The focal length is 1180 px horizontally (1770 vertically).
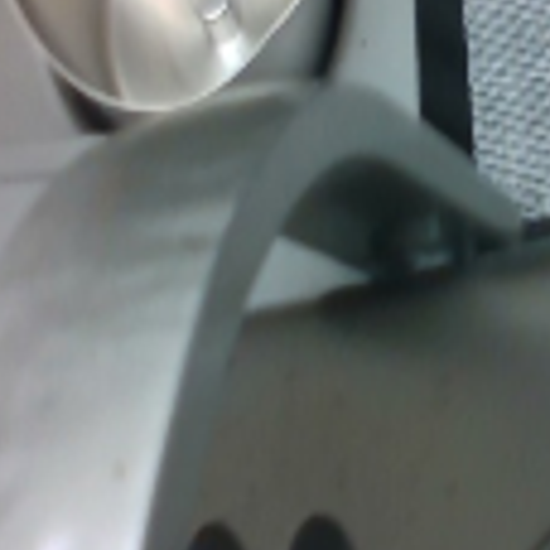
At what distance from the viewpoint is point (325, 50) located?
0.372 meters

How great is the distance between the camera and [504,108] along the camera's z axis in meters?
0.497

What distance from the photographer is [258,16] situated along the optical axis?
1.337ft

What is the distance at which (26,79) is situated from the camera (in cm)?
41.5

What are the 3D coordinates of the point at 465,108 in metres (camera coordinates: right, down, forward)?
(0.081, -0.047, 0.499)

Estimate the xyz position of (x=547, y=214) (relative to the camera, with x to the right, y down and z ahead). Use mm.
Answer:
(114, -17, 490)

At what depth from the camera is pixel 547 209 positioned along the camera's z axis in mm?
490

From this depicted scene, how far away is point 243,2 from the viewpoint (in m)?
0.410

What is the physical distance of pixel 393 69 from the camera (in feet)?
1.208

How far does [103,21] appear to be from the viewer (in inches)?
16.53

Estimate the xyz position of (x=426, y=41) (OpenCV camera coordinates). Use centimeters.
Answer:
(6.5, -6.7, 50.4)

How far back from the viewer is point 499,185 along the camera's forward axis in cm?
49.4
